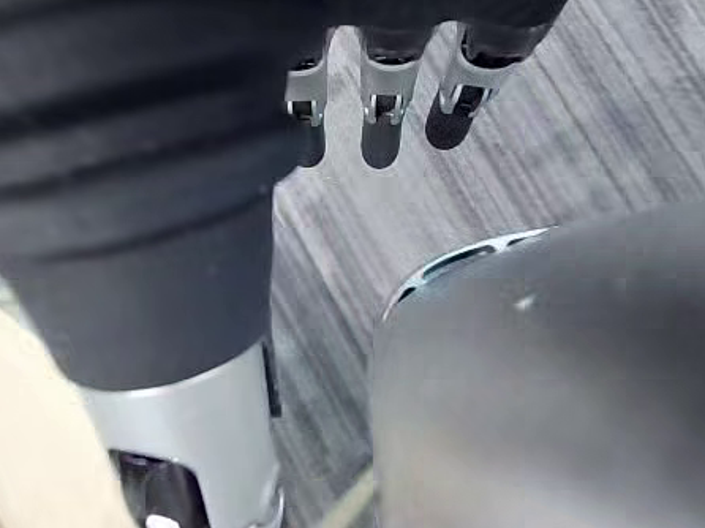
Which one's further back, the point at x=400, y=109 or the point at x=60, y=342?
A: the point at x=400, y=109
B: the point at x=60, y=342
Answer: A: the point at x=400, y=109
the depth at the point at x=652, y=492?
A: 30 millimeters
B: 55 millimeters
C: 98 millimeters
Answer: C: 98 millimeters
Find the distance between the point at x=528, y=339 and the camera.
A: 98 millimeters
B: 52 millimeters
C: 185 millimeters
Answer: A: 98 millimeters
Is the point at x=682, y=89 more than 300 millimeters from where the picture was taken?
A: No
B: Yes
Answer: B: Yes
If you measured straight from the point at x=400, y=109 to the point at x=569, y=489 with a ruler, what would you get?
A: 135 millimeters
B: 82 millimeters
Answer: A: 135 millimeters
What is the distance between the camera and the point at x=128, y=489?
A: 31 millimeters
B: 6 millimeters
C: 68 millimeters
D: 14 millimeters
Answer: C: 68 millimeters
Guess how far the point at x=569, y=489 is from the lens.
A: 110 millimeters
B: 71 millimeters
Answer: A: 110 millimeters
